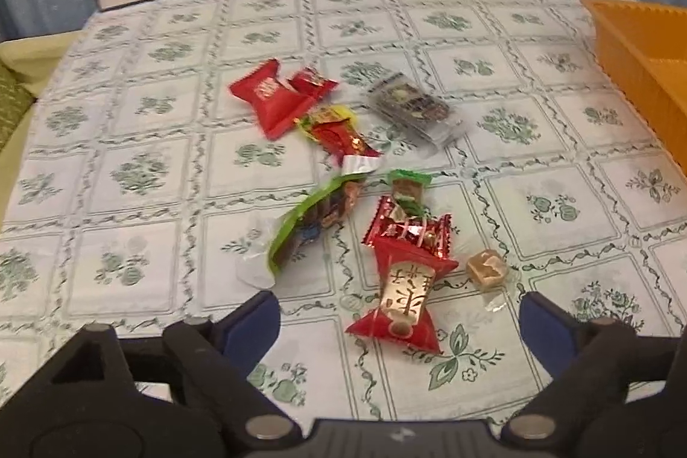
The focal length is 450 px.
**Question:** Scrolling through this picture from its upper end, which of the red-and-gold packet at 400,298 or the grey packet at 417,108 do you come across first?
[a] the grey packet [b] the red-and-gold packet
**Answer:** a

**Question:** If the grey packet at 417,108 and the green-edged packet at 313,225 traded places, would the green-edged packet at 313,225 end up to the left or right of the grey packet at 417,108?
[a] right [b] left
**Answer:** a

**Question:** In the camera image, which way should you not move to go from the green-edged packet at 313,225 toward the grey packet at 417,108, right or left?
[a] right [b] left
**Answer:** b

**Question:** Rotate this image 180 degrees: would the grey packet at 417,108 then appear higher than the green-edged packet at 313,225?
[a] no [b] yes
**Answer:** a

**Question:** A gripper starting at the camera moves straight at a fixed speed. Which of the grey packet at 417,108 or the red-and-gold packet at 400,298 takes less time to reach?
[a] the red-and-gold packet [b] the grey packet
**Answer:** a

